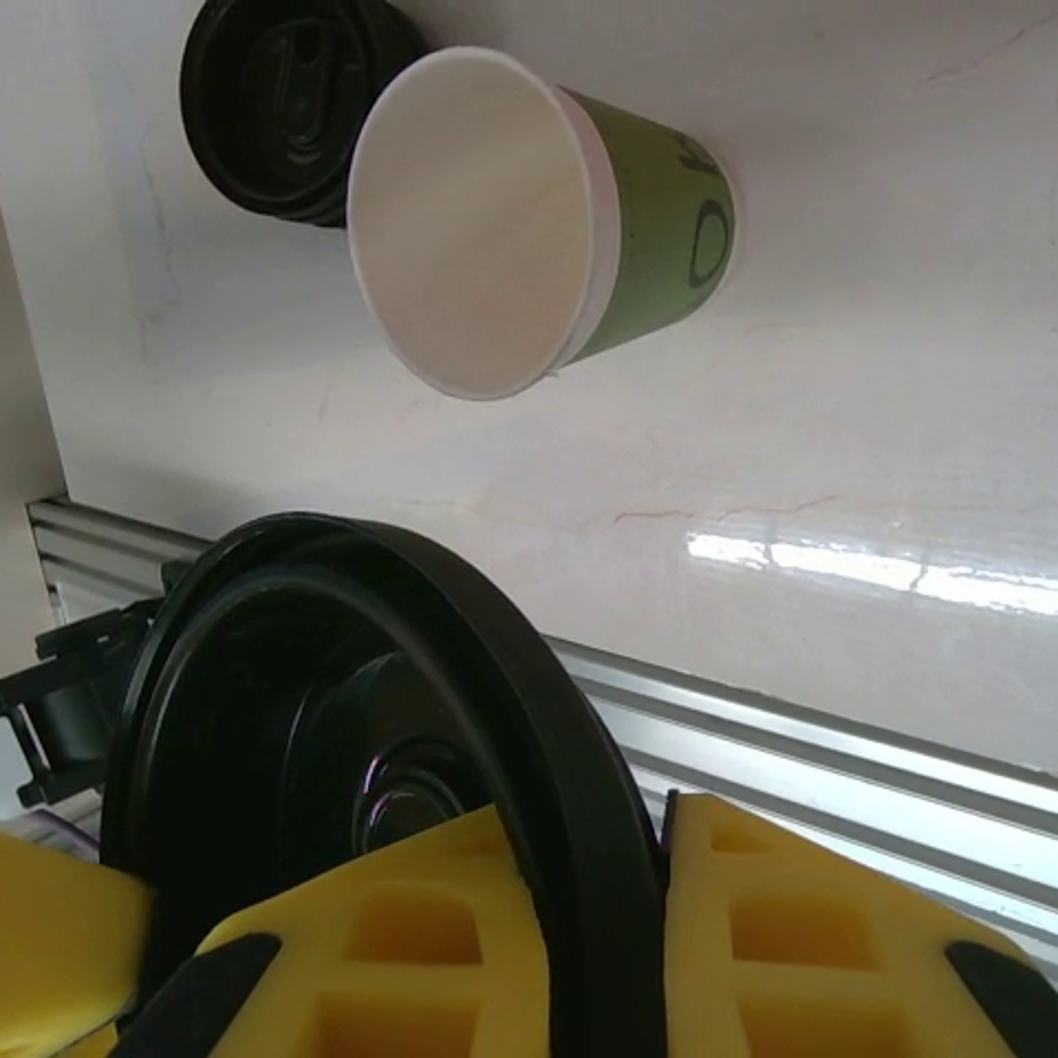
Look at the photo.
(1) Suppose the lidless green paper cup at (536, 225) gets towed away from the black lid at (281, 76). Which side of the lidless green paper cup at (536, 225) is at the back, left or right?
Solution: left
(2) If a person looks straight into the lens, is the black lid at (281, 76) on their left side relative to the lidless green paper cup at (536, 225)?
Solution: no
